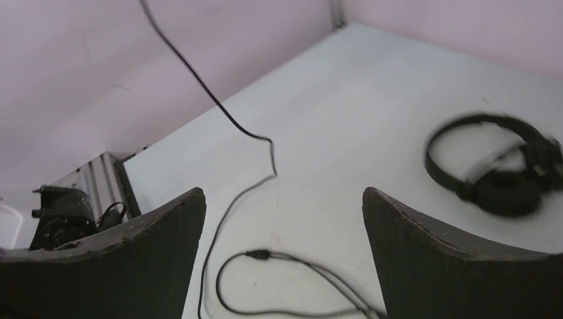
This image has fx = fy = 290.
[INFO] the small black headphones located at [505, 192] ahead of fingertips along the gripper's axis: 10 cm
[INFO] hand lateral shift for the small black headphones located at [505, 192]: 27 cm to the right
